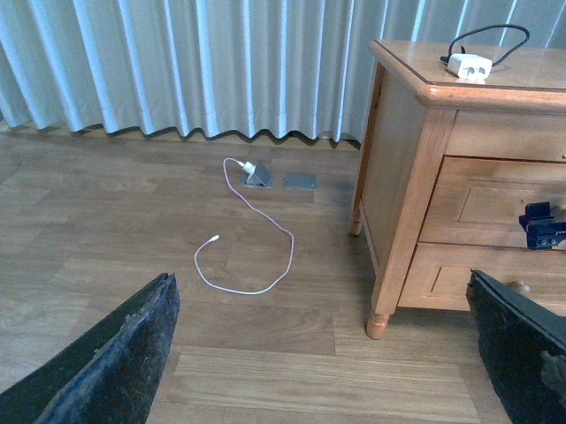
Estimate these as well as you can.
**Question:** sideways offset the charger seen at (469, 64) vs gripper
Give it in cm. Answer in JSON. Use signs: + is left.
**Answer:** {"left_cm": -22.0}

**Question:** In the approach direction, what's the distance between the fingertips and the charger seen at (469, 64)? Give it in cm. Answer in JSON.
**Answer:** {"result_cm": 38.7}

